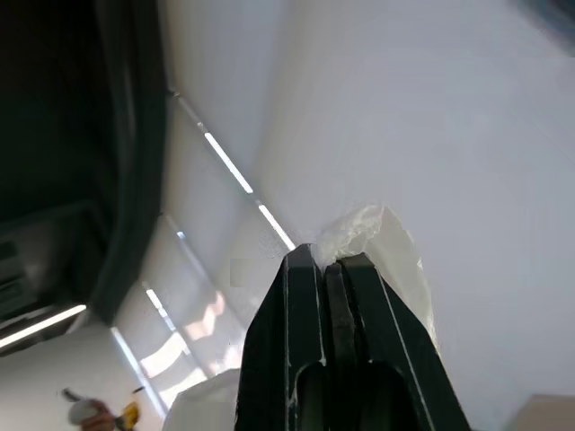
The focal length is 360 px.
Would you say point (278, 288) sits under 130 mm away from the camera? yes
How far from point (319, 339) is point (295, 25)? Report lengths in mm. 923
From the camera, how far is the bag at (377, 229)? Report lengths in mm. 105
Is it point (295, 25) or point (343, 348) that's closer to the camera? point (343, 348)
Distance of point (250, 341) from the lens? Report lengths in mm. 63
What's the 3D distance point (325, 24) to the bag at (377, 229)? Report lengths in mm. 846
Can you measure point (343, 348) to point (250, 341)? Report lengths in mm. 17
